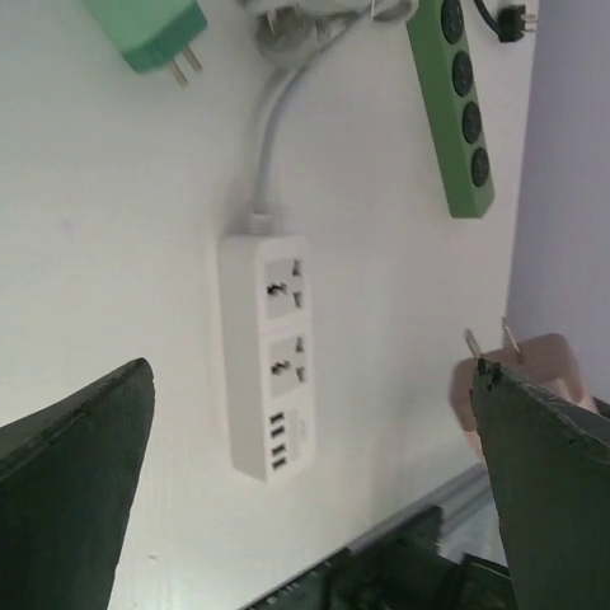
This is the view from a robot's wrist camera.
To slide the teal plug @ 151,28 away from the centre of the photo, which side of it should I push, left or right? right
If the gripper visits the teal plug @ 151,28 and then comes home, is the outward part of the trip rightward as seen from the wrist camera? no
